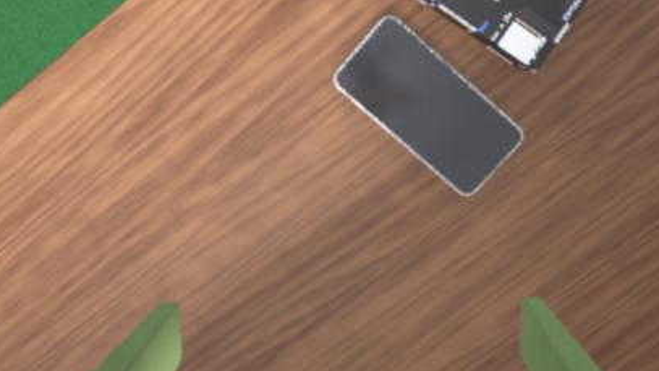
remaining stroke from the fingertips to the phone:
287 mm
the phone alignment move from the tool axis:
Right 54 mm and up 23 mm
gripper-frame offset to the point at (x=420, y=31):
Right 47 mm, up 84 mm and forward 296 mm
